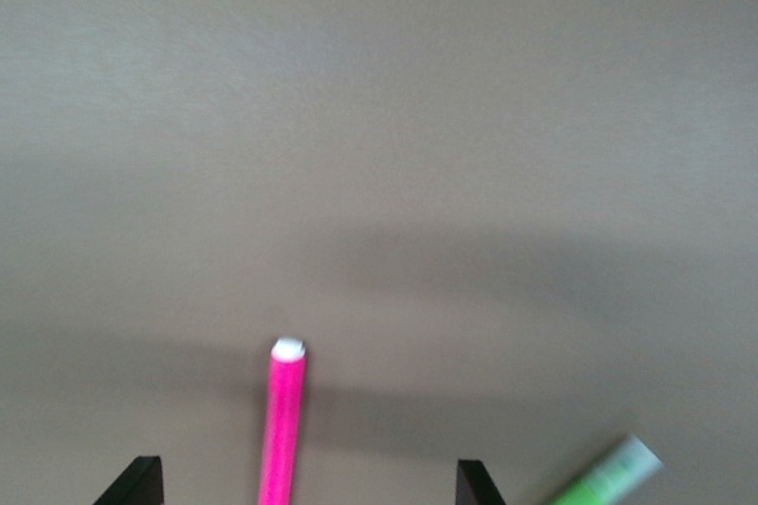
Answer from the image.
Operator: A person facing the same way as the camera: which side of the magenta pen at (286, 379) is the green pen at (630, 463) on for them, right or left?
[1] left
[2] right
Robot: [2]
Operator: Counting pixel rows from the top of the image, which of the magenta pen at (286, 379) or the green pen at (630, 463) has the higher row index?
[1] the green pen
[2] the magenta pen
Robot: [1]
